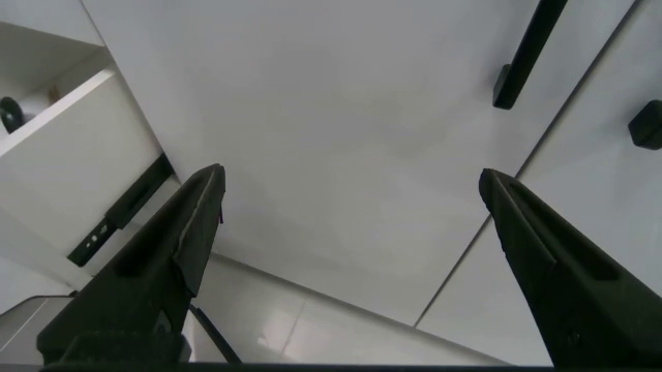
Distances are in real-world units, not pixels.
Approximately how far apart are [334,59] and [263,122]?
0.11 meters

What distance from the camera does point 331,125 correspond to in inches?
11.85

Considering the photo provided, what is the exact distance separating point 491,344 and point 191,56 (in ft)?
1.86

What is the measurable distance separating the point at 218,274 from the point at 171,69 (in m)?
0.54

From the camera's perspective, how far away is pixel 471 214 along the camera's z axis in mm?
327

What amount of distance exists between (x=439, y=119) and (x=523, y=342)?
40.2 cm

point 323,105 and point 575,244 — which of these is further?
point 323,105

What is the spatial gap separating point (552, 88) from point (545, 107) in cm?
1.5

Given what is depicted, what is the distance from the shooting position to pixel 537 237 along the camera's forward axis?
9.2cm

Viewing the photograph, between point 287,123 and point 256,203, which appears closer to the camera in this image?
point 287,123

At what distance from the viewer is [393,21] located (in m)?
0.21

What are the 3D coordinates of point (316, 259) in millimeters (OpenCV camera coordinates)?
(-18, 117, 532)

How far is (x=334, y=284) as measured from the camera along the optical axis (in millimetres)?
583

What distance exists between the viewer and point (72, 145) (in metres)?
0.36

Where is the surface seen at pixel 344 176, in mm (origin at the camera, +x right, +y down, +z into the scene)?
(17, -9, 348)

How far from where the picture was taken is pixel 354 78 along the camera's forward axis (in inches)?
10.10

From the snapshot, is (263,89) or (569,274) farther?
(263,89)

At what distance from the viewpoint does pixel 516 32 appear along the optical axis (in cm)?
19.7

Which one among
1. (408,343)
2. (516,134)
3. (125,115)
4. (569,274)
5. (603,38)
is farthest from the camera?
(408,343)

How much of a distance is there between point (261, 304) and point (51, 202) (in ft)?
1.46

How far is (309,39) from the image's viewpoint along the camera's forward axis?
24.3cm

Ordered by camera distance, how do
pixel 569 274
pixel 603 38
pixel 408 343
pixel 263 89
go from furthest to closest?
pixel 408 343 → pixel 263 89 → pixel 603 38 → pixel 569 274

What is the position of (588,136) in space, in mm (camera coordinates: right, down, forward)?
(177, -33, 230)
